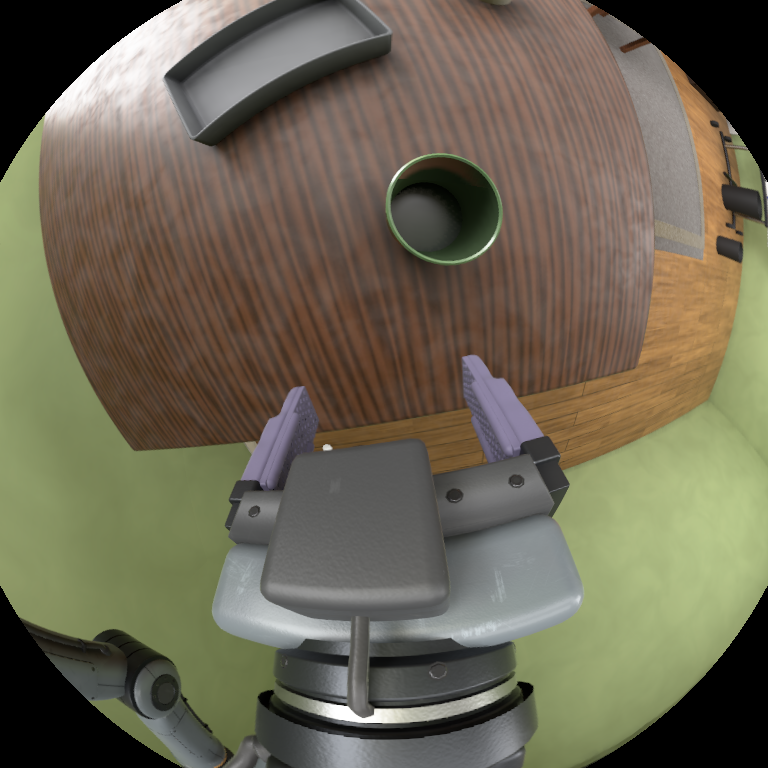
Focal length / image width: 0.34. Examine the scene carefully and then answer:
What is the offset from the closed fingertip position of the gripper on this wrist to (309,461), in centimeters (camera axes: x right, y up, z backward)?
(-1.8, -1.3, 10.4)

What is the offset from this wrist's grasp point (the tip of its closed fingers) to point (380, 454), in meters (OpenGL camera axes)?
(-0.002, -0.011, 0.105)

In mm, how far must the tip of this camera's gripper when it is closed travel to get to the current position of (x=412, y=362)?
152

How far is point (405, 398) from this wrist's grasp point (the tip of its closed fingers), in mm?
175

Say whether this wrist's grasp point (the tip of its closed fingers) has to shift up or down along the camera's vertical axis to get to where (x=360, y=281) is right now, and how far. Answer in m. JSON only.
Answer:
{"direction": "up", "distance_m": 0.109}

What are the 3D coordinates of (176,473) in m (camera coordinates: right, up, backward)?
(-0.938, -0.404, -0.871)

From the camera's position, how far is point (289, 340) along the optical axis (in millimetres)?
285

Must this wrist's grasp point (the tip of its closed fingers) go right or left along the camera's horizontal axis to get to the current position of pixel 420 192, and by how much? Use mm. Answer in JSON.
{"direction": "right", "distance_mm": 34}

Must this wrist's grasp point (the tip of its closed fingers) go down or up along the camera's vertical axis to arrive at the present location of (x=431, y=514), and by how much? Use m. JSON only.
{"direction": "down", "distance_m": 0.018}

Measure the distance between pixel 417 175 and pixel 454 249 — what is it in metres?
0.073

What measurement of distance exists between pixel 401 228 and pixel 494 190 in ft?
0.346

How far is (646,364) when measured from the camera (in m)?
1.298

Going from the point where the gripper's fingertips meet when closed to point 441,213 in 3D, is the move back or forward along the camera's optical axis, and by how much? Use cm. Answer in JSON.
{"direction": "forward", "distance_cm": 5.2}

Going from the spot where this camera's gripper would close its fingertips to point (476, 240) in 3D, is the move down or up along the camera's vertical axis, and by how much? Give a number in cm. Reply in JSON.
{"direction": "up", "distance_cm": 11.7}

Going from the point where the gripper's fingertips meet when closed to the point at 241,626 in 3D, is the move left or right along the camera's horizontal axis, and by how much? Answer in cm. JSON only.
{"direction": "left", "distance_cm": 3.6}

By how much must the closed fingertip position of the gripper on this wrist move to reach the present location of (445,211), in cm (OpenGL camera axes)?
(5.8, 17.0, -5.1)

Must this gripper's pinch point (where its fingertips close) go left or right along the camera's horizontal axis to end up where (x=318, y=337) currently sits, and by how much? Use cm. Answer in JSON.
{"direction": "left", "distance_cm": 7.5}

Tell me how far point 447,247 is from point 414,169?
0.093 metres

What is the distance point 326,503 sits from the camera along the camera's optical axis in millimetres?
44

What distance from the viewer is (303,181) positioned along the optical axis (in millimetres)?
194
